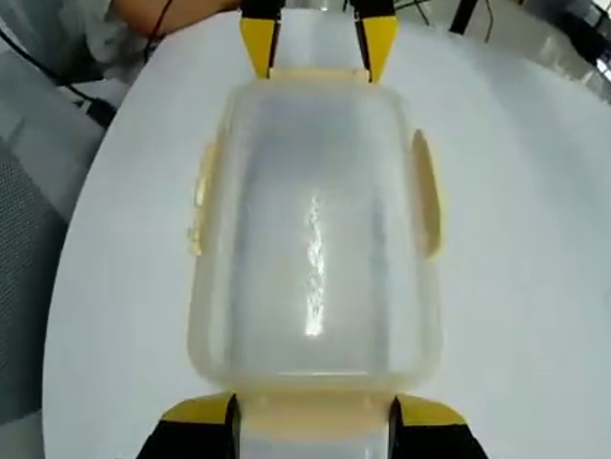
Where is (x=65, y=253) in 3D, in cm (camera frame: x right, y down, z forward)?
(-22.4, 1.6, 22.6)

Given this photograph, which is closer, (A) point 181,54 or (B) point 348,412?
(B) point 348,412

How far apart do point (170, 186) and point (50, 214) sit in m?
0.147

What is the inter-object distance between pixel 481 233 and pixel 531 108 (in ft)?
0.893

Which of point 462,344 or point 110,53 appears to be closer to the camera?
point 462,344

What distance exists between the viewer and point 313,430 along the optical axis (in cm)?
10.7

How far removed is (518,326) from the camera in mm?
210

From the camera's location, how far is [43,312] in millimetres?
216

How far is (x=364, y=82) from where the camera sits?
179 mm

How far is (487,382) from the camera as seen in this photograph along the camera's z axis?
0.625 feet

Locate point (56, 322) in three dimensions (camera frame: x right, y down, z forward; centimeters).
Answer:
(-21.9, 7.4, 19.8)

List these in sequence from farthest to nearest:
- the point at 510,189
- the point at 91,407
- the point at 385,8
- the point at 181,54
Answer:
the point at 181,54 → the point at 510,189 → the point at 91,407 → the point at 385,8

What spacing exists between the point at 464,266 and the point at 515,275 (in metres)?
0.057

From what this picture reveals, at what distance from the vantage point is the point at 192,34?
0.376m

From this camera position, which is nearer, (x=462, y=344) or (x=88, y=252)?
(x=462, y=344)

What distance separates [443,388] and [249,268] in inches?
6.46

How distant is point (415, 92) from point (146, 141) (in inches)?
11.79

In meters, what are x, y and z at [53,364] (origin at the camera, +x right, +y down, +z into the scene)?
(-0.219, 0.109, 0.181)

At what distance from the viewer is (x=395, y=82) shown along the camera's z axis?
1.076 feet

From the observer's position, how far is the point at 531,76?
1.283ft

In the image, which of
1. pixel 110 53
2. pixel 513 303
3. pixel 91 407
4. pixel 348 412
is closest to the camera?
pixel 348 412

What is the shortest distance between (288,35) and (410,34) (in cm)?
18.8

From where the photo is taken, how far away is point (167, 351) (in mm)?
196
